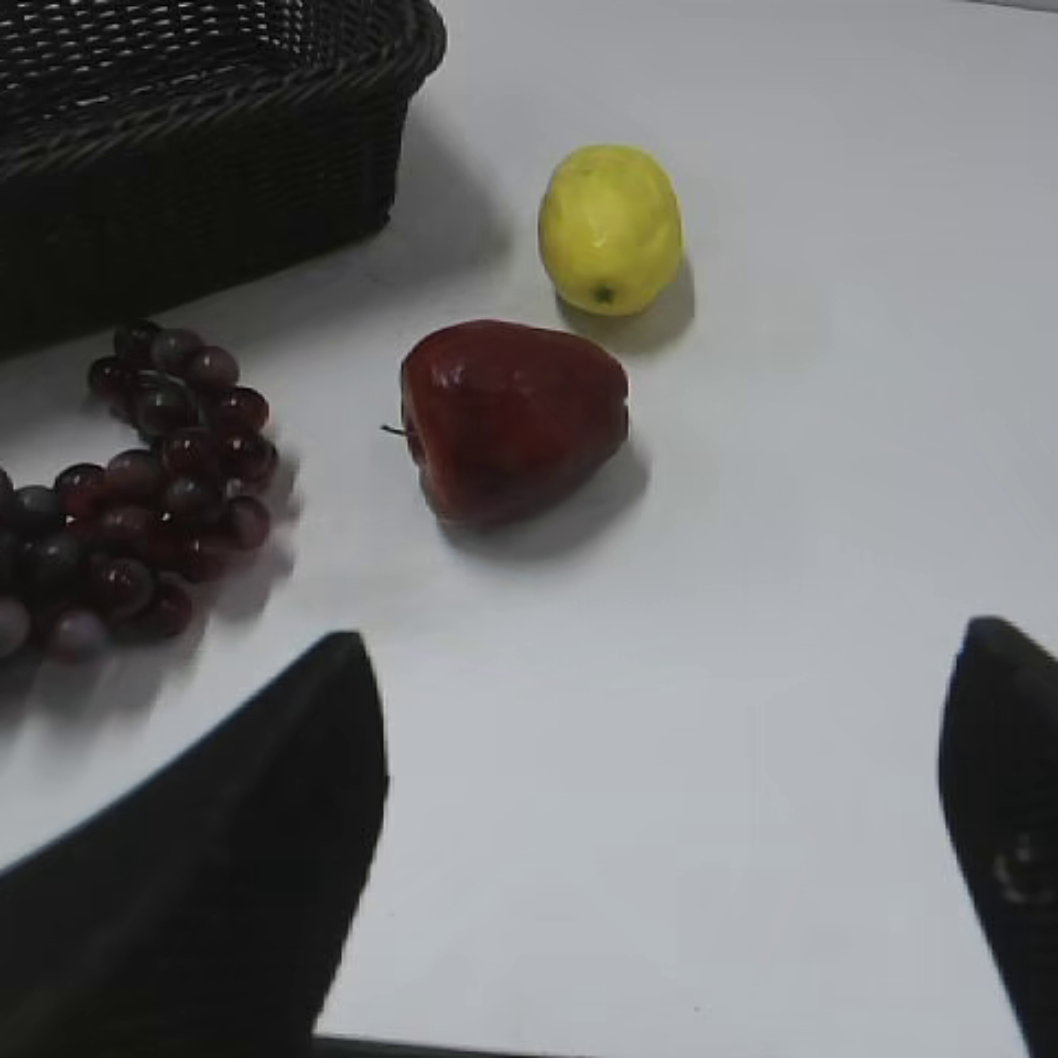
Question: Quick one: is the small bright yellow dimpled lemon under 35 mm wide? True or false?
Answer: false

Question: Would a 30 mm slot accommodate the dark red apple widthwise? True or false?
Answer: false

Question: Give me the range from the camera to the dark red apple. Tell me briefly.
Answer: It's roughly 361 mm from the lens.

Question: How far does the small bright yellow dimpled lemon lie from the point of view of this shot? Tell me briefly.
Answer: Somewhere near 427 mm.

